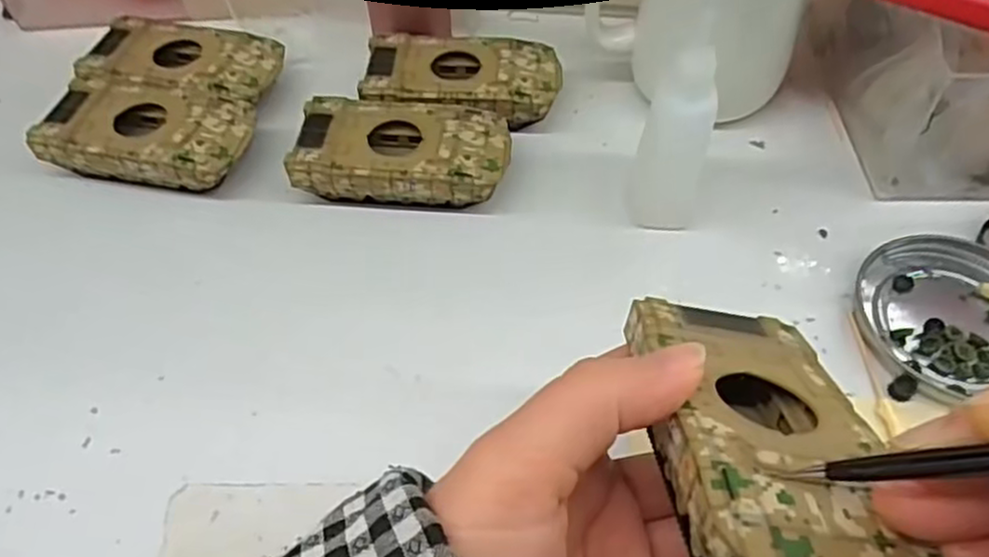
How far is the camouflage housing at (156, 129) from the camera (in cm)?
34.2
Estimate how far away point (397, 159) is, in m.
0.322
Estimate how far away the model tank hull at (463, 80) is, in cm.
36.5
